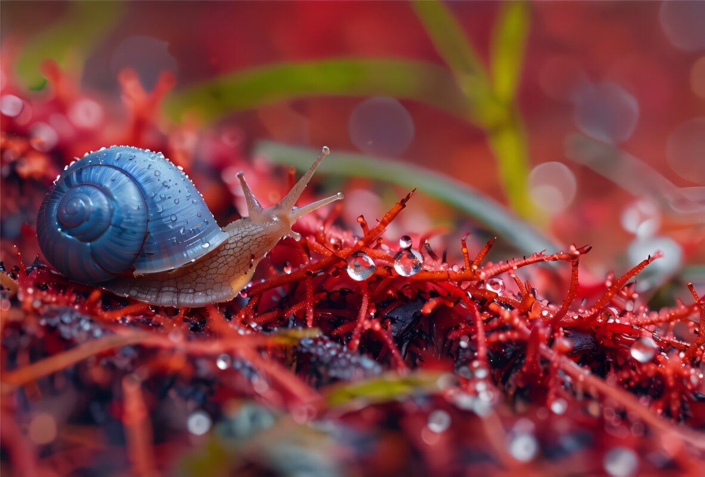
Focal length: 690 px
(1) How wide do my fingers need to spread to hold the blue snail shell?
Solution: 0.018 m
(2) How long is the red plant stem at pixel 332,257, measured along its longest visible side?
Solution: 0.020 m
